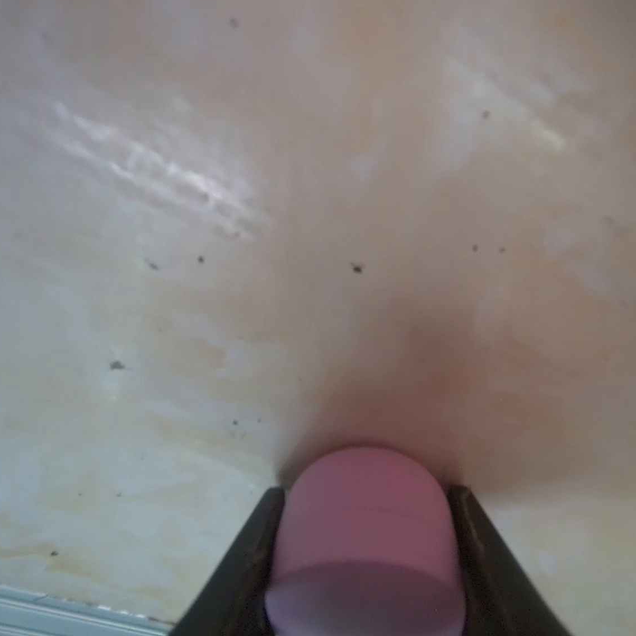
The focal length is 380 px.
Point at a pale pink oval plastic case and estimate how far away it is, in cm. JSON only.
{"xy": [365, 571], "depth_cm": 6.5}
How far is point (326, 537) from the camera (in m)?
0.07
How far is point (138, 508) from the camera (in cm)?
10.5
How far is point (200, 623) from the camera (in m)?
0.06
